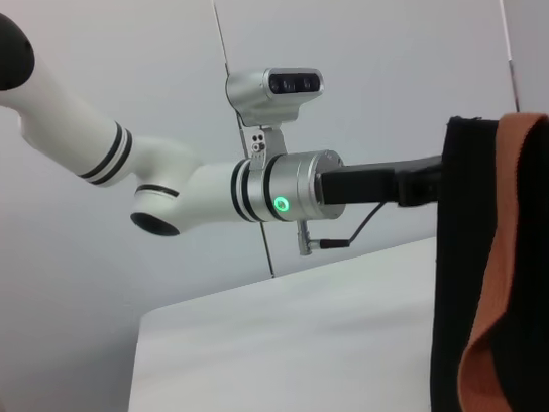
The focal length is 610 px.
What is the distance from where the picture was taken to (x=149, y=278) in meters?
0.881

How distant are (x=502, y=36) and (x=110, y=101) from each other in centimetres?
57.8

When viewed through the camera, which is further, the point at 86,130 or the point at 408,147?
the point at 408,147

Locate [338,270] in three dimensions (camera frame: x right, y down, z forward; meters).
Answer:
(0.089, 0.089, 0.848)

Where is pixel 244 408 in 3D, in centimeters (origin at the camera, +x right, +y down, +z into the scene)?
(-2.5, 16.8, 51.2)

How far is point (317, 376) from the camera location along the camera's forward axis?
21.14 inches

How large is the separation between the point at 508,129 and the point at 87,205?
683mm

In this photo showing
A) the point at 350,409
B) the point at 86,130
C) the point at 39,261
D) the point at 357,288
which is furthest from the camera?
the point at 39,261

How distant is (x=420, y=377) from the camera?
496mm

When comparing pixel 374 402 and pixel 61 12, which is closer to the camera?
pixel 374 402

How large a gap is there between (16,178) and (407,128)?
559 mm

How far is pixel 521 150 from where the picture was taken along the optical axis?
0.278m

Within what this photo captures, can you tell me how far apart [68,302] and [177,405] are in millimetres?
382

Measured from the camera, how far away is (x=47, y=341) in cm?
86.9

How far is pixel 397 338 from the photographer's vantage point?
574 millimetres

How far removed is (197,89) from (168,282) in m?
0.280

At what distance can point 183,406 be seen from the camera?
1.779 feet

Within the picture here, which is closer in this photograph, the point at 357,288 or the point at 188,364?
the point at 188,364

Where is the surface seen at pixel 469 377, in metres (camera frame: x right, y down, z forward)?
(0.091, 0.079, 0.287)

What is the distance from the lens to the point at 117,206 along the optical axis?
0.863 meters

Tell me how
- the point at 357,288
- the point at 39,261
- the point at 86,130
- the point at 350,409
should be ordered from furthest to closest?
the point at 39,261
the point at 357,288
the point at 86,130
the point at 350,409

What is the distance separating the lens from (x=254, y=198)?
0.559m

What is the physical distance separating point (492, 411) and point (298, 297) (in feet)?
1.588
